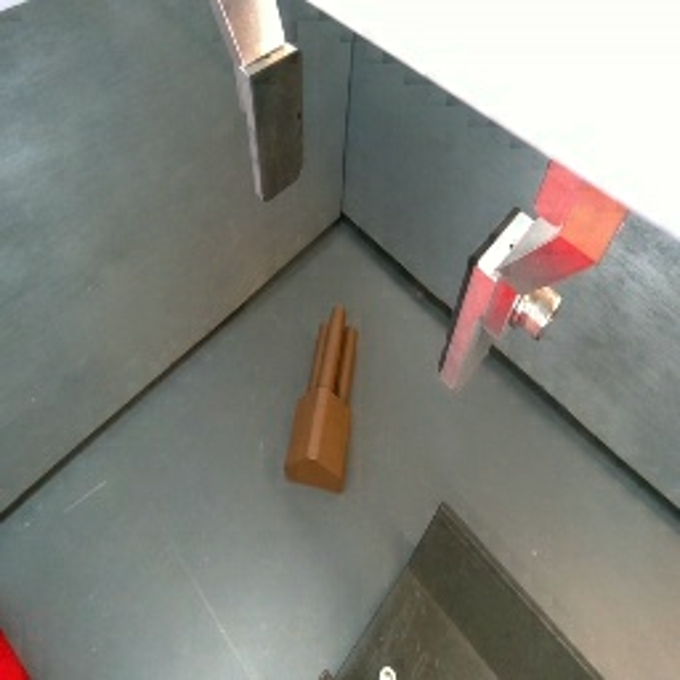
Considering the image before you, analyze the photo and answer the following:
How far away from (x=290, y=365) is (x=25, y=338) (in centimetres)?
18.5

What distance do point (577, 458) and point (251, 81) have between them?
0.293 metres

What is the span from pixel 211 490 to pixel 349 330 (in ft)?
0.451

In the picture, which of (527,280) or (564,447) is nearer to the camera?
(527,280)

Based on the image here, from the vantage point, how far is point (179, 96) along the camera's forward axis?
32.2 centimetres

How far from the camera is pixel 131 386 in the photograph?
1.033ft

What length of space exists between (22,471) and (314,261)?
255 mm

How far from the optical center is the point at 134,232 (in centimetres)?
31.1

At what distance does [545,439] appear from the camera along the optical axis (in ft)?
1.008

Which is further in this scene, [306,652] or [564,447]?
[564,447]

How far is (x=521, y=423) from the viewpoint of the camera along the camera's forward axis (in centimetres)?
31.3

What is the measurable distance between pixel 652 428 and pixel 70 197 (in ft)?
1.376

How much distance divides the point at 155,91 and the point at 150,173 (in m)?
0.047

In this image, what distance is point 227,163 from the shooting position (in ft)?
1.126

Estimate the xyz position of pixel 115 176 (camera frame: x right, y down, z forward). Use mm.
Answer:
(-159, -92, 303)

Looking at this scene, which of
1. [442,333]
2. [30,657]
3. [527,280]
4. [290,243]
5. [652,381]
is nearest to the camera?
[527,280]

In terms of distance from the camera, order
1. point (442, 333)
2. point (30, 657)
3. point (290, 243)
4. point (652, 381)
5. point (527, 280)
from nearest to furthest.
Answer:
point (527, 280)
point (30, 657)
point (652, 381)
point (442, 333)
point (290, 243)

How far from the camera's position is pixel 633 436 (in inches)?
11.24

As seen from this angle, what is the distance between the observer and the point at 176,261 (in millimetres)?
327

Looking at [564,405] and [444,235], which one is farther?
[444,235]

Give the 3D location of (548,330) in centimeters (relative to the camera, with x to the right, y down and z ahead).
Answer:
(16.4, -0.7, 31.3)

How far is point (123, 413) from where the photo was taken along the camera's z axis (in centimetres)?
31.9

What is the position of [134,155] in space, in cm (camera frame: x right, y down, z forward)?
(-14.8, -10.5, 30.8)
